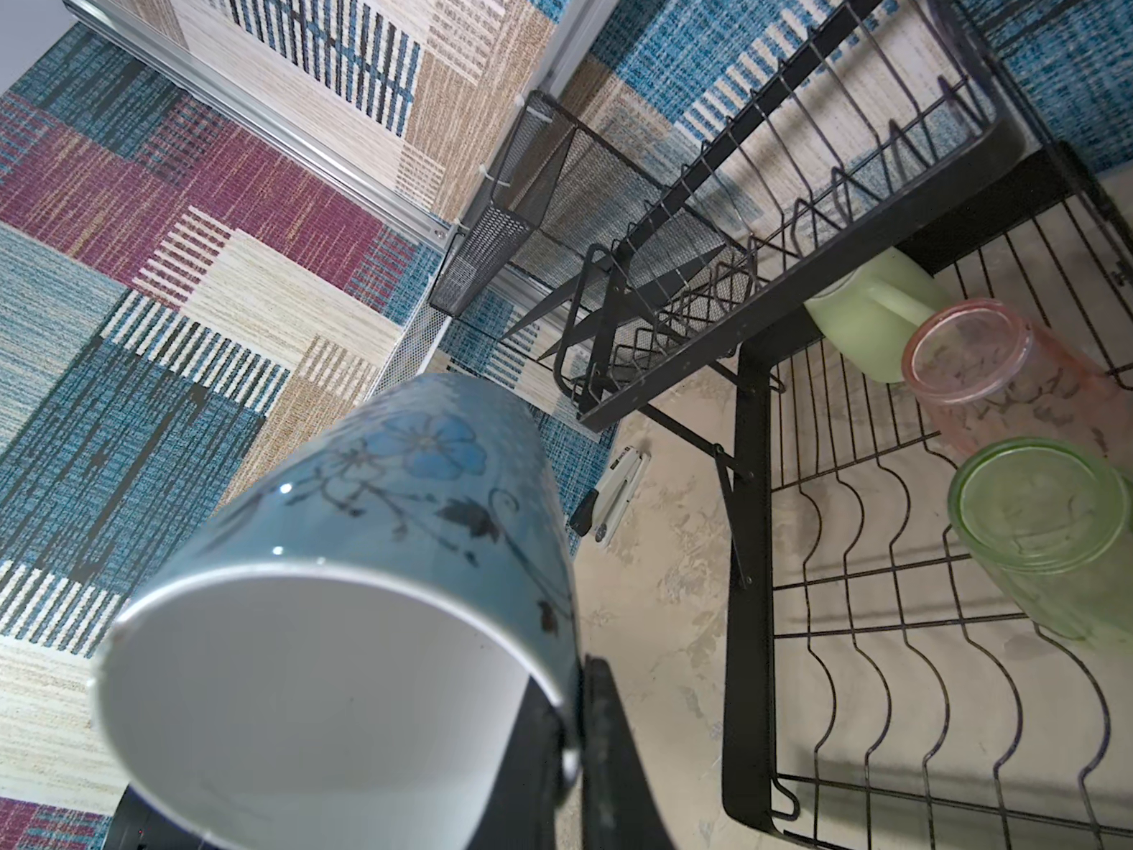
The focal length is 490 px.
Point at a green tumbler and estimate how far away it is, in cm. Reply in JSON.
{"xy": [1094, 552], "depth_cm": 20.4}
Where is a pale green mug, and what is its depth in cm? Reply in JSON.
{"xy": [873, 306], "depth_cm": 36.2}
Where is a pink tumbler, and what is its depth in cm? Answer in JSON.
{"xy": [999, 381], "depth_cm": 26.3}
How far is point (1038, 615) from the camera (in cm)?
25.3
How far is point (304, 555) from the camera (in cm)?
7.2
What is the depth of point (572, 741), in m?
0.076
